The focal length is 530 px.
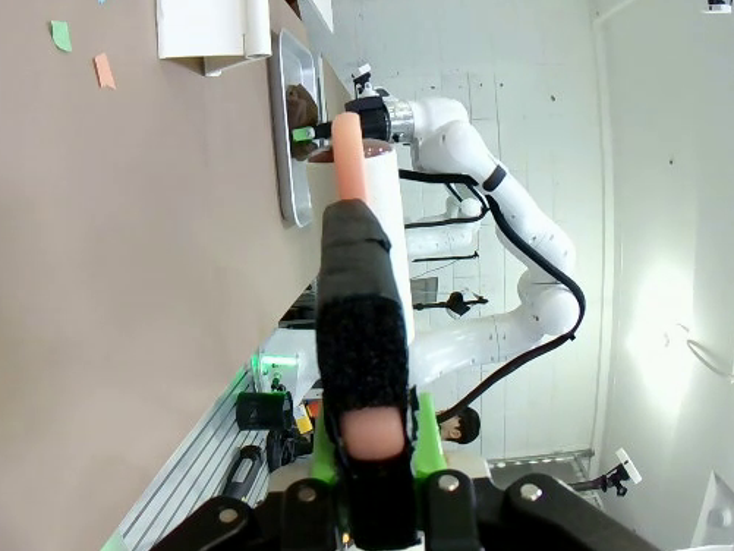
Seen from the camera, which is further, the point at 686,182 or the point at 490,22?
the point at 490,22

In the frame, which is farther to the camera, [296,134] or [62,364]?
[296,134]

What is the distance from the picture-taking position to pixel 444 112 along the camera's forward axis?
90.2cm

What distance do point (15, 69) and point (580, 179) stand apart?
4.338m

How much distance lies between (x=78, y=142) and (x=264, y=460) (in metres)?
0.865

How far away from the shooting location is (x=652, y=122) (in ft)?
10.065

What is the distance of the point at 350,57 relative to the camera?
4.163 m

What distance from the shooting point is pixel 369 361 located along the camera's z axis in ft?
0.338

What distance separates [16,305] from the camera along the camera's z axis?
252 millimetres

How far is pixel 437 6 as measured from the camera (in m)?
3.941

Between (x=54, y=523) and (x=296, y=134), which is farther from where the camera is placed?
(x=296, y=134)

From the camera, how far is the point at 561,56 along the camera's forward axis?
3.879 m

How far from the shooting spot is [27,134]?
26.1cm

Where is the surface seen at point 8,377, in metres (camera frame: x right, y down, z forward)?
(-0.196, 0.054, 0.239)

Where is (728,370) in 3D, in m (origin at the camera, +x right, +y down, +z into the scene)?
(1.915, 0.482, 2.314)

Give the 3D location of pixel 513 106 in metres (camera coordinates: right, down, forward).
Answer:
(1.187, -1.379, 4.042)

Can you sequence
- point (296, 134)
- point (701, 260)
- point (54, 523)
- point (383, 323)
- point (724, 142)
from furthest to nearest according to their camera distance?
point (701, 260) → point (724, 142) → point (296, 134) → point (54, 523) → point (383, 323)

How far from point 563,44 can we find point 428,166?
3.708 meters

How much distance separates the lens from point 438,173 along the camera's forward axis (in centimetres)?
90.5

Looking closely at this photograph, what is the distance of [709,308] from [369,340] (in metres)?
3.084

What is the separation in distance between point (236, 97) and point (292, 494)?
2.123 feet

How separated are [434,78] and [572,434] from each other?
338.7 centimetres

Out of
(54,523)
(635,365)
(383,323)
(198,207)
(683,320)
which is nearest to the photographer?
(383,323)
